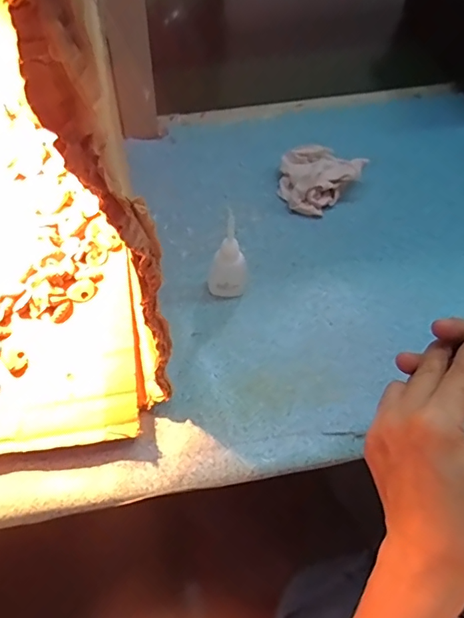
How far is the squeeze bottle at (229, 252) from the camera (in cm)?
40.0
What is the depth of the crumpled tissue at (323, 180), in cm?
47.8
